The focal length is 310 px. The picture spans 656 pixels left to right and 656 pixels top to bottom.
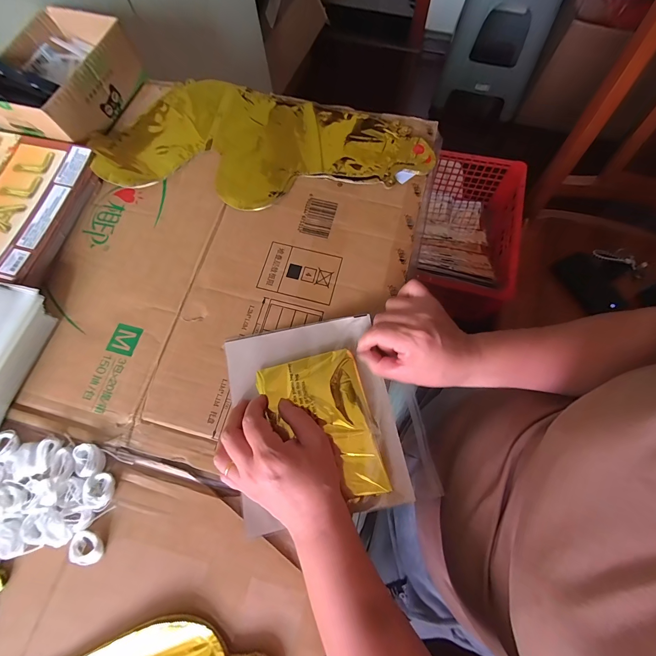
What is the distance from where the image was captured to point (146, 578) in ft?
0.944

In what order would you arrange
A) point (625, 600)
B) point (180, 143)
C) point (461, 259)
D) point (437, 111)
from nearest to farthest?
point (625, 600) → point (180, 143) → point (461, 259) → point (437, 111)

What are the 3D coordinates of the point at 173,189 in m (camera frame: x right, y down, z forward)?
(-0.209, -0.187, 0.422)

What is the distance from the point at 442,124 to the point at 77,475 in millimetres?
2014

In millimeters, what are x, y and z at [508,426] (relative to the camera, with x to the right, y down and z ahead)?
(180, 99, 312)

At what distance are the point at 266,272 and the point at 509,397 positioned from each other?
0.305 meters

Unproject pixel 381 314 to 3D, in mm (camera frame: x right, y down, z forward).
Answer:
(55, -13, 320)

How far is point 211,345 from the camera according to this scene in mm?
351

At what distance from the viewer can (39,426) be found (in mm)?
335

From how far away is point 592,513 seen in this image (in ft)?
0.582

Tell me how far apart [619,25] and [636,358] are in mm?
1730

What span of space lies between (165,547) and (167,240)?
0.340 metres

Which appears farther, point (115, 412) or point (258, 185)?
point (258, 185)

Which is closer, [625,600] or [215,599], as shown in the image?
[625,600]

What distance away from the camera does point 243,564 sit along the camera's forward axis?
0.951ft

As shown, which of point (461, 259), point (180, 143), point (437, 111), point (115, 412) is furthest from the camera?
point (437, 111)

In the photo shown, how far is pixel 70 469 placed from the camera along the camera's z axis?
1.018 ft

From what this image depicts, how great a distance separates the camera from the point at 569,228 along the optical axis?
83.3cm

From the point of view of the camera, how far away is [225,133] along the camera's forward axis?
0.439 metres

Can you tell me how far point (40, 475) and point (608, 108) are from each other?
114.5 centimetres

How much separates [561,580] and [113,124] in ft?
2.293

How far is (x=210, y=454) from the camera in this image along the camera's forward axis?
31.9 cm

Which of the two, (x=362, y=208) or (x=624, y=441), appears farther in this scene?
(x=362, y=208)
